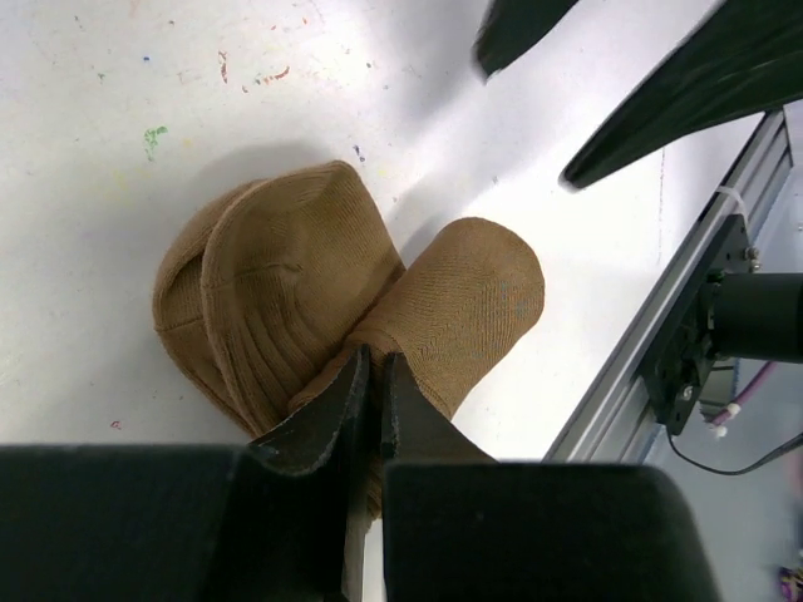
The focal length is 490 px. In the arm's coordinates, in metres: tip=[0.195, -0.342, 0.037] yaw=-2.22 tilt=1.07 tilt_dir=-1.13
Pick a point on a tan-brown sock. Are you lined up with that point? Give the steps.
Tan-brown sock: at (271, 275)
Where the gripper would land if lowered straight down: (329, 355)
Offset right in the picture ≈ -0.028 m
Offset up in the picture ≈ 0.027 m
Picture right, in the arm's axes = (cos(yaw), sin(yaw)) = (cos(-2.22), sin(-2.22)) = (-0.605, -0.797)
Picture up, in the arm's axes = (-sin(yaw), cos(yaw)) = (0.797, -0.605)
Move = offset right × picture right + offset up × picture up = -0.028 × (-0.605, -0.797) + 0.027 × (0.797, -0.605) = (0.038, 0.006) m
Target = tip + move = (0.195, -0.342) + (0.038, 0.006) = (0.233, -0.336) m
Length of the move = √(0.038² + 0.006²) = 0.038 m
Lined up (within 0.02 m)? 0.038 ≥ 0.02, so no
